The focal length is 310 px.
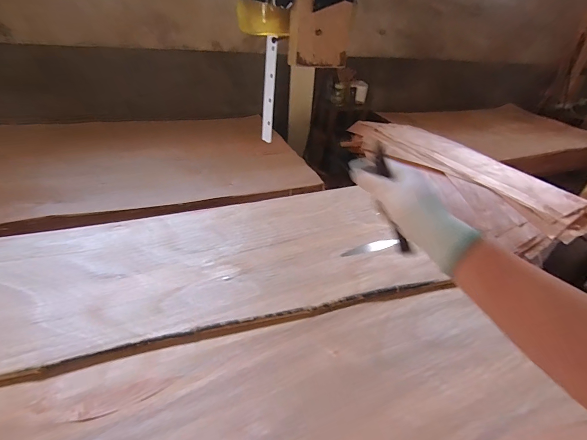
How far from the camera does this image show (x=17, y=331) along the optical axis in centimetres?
65.0

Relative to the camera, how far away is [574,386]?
0.27 metres

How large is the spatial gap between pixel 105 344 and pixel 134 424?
0.599 feet

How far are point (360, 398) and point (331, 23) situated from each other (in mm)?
631

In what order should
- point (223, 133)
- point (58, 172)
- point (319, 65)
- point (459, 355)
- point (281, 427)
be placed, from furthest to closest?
point (223, 133) > point (58, 172) > point (459, 355) > point (281, 427) > point (319, 65)

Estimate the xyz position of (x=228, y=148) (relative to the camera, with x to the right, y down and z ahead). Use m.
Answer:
(-0.498, -0.551, 2.380)

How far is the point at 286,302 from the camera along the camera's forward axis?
2.541 ft

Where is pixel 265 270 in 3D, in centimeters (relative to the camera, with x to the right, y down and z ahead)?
(-7.9, 14.2, 86.7)

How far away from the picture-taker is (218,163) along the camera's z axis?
88.70 inches

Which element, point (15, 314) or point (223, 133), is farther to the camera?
point (223, 133)

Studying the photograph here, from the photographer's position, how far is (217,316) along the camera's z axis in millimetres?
727

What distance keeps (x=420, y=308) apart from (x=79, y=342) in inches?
30.85

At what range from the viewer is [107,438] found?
50.8 centimetres

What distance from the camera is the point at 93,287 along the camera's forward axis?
76.5 cm

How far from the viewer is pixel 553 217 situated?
142.4 cm

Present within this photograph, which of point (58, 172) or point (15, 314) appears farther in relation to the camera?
point (58, 172)

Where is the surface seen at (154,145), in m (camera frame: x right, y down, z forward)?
(-1.006, -0.539, 2.227)

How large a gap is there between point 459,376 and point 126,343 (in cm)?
71.2

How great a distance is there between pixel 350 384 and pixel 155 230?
712 millimetres

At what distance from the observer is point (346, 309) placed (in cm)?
78.0

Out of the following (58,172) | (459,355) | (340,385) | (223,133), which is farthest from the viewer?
(223,133)

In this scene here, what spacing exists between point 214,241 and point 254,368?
42.8 cm

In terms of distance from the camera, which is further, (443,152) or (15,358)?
(443,152)
